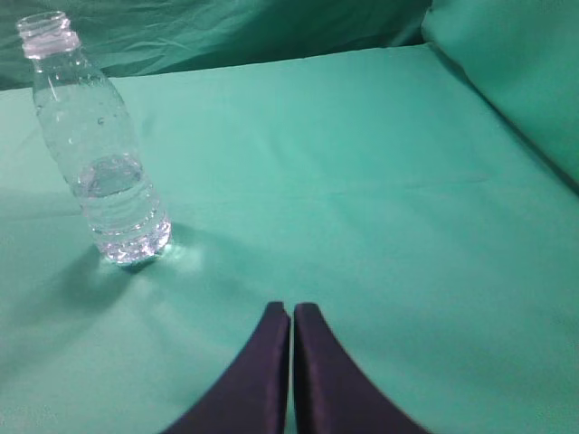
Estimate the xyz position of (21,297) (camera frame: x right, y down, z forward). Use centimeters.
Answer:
(-19.7, 7.1, 32.6)

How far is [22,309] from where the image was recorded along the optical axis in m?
0.317

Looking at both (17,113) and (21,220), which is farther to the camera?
(17,113)

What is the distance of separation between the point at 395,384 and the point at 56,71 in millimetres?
255

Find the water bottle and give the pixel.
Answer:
(96, 145)

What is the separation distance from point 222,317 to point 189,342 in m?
0.025

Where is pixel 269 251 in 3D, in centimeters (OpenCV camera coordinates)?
(-1.7, 3.8, 33.2)

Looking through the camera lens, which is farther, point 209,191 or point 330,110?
point 330,110

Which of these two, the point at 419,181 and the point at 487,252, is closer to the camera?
the point at 487,252

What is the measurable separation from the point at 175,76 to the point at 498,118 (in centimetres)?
45.2

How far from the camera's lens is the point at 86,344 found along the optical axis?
0.286 meters

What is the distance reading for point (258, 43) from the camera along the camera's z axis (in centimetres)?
67.6

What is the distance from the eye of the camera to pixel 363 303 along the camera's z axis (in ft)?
0.925

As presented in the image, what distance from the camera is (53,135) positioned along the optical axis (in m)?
0.270

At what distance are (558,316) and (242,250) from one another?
209 mm

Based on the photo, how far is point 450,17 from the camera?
1.800ft

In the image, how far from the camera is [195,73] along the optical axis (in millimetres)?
666

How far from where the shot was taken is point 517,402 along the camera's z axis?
0.724ft
